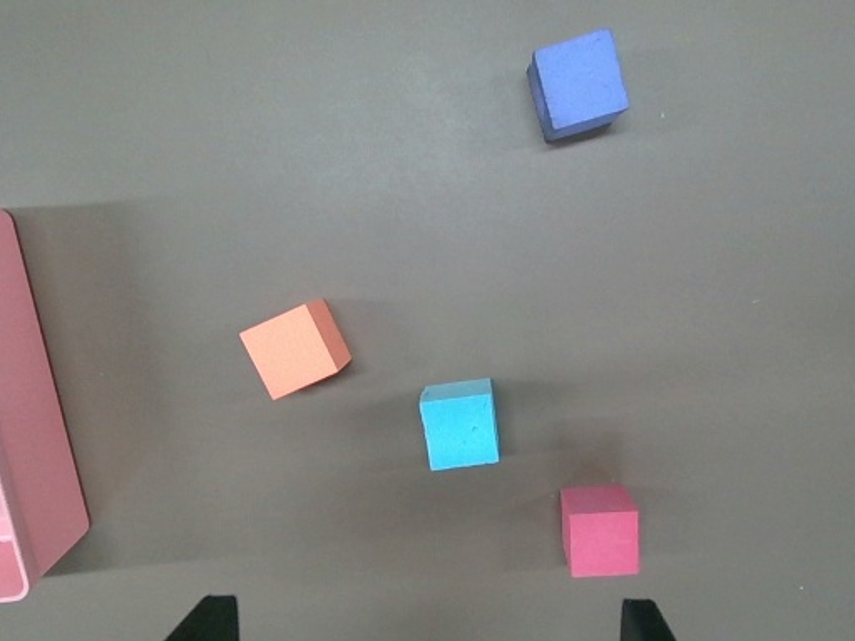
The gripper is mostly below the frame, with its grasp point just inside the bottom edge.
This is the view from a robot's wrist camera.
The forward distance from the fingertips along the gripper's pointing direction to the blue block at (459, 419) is 359 millimeters.
